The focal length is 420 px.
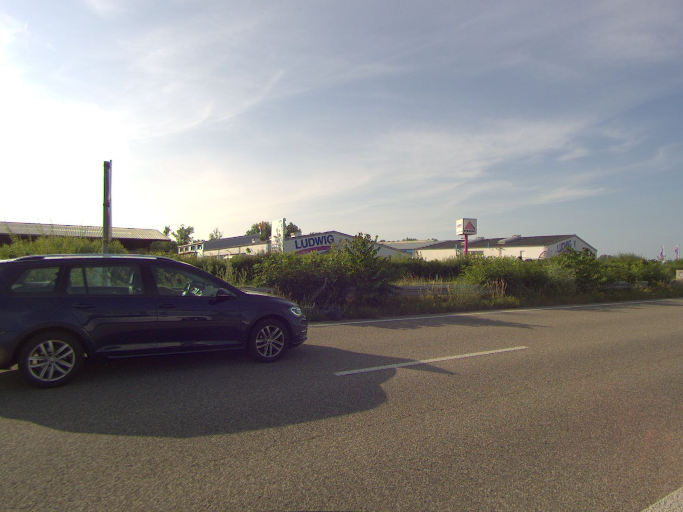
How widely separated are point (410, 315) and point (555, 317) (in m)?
3.88

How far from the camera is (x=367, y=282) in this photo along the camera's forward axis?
11.7 metres

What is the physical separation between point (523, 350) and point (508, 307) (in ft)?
20.7

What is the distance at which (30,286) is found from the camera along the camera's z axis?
18.2 ft

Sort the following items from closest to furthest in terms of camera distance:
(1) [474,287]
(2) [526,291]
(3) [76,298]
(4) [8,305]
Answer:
(4) [8,305] < (3) [76,298] < (1) [474,287] < (2) [526,291]

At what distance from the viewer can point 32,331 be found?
174 inches

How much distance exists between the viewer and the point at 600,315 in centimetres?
1173

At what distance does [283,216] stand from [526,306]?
34.4 metres

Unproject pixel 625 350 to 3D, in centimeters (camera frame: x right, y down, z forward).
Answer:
(476, 152, 720)

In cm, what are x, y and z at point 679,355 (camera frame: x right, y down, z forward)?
(538, 153, 686)

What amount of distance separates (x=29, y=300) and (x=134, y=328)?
1.12 meters

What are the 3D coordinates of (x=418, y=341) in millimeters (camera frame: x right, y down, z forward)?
(1357, 1465, 7506)

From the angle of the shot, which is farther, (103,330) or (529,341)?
(529,341)

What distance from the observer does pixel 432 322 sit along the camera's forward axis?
968 centimetres

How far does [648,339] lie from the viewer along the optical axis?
811 cm

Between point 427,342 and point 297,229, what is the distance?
5891 centimetres

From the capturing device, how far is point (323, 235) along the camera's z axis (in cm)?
6047

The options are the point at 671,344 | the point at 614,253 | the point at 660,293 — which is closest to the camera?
the point at 671,344

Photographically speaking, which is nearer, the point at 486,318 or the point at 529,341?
the point at 529,341

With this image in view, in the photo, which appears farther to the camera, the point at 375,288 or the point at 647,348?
the point at 375,288

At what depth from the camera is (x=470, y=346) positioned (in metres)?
7.19

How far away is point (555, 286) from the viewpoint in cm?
1646

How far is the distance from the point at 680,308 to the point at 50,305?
55.0 ft
